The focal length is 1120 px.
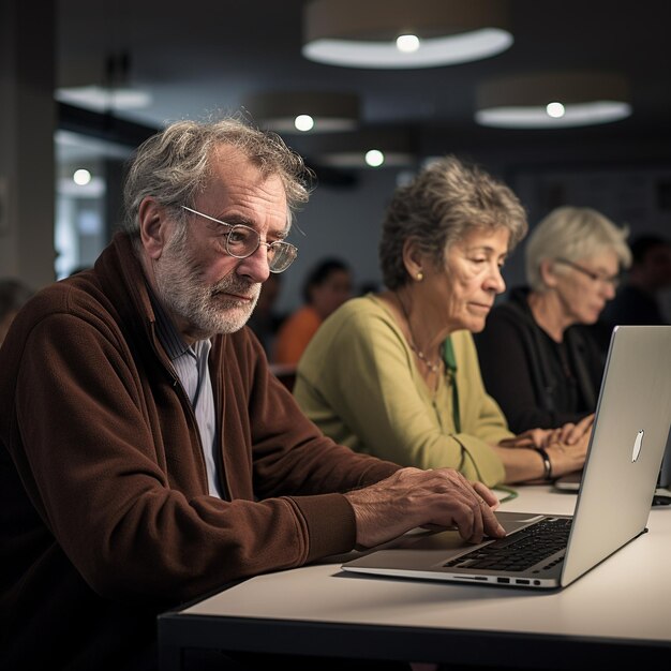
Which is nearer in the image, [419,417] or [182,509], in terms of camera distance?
[182,509]

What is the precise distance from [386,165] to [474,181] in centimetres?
1002

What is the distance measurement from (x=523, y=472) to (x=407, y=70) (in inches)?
273

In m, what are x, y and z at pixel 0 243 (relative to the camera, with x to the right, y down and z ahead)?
(-1.68, -0.46, 5.60)

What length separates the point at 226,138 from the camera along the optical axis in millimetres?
1820

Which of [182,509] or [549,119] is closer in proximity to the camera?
[182,509]

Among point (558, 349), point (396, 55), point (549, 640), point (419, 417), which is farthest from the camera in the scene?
point (396, 55)

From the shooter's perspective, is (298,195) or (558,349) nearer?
(298,195)

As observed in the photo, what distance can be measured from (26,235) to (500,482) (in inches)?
151

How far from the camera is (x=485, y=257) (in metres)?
2.70

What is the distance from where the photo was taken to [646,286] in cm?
765

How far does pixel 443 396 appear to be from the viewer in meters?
2.74

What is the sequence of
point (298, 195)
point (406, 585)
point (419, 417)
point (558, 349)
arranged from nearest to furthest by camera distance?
point (406, 585) → point (298, 195) → point (419, 417) → point (558, 349)

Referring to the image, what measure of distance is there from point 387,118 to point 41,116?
6.32 m

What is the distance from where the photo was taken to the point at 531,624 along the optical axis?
126cm

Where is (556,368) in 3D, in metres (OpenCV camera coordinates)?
(0.69, 0.10, 3.50)

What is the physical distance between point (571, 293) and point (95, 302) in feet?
7.48

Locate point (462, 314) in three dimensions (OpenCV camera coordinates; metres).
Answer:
(0.31, -0.05, 2.68)

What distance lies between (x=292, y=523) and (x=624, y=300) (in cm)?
549

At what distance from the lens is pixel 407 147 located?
1157 centimetres

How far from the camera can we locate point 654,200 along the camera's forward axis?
12.6m

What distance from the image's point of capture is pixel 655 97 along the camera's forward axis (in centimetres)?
1015

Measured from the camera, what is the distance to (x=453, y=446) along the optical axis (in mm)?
2365
